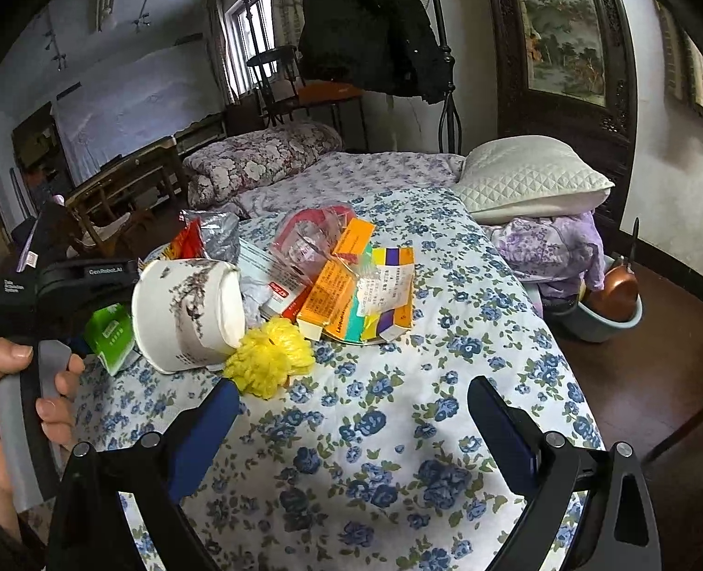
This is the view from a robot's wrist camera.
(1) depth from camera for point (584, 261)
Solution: Approx. 13.3 inches
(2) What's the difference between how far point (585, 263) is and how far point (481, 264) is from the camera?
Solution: Approx. 4.2 inches
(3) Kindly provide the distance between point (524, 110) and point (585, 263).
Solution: Approx. 34.5 inches
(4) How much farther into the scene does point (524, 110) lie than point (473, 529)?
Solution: Approx. 28.8 inches
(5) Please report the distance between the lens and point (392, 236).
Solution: Approx. 11.6 inches
